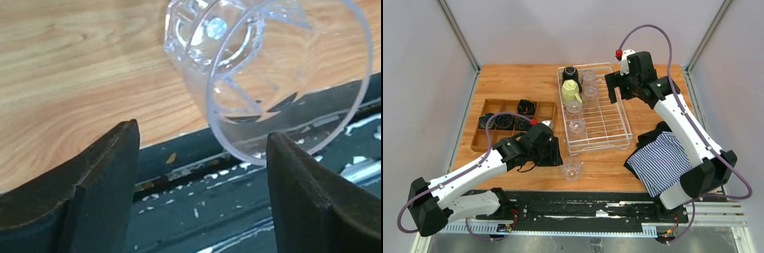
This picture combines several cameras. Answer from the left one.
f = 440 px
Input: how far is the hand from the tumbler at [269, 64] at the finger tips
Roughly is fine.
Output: 6 inches.
